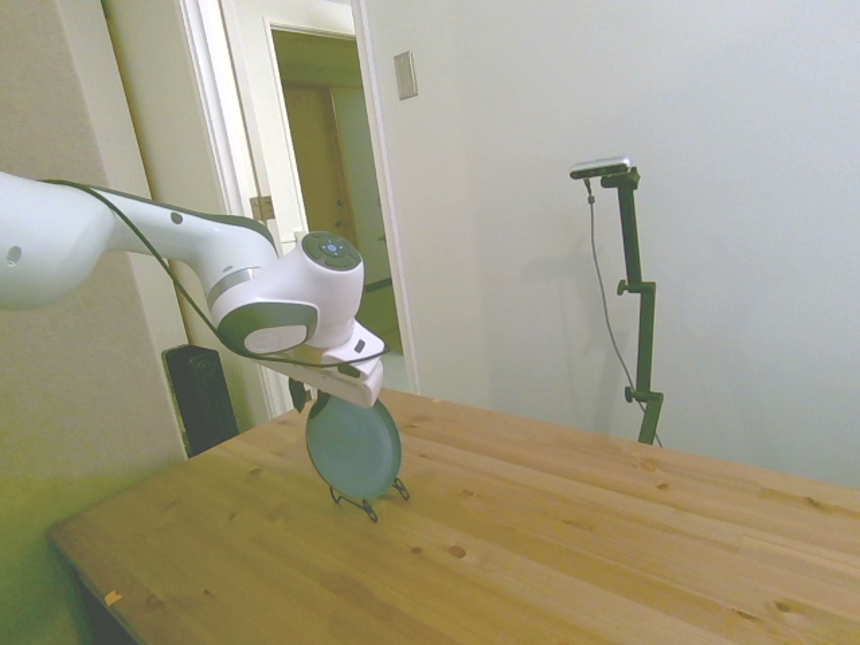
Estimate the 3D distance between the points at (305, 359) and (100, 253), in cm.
27.7
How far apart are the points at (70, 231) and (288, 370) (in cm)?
37.1
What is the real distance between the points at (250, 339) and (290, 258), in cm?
9.8
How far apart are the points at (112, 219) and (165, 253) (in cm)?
10.3
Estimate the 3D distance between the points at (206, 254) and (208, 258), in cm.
0.8
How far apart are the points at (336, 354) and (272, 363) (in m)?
0.132
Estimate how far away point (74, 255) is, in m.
0.432
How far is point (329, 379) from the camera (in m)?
0.746
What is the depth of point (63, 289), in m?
0.439
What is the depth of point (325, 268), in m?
0.581
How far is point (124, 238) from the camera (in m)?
0.546
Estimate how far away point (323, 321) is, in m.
0.630
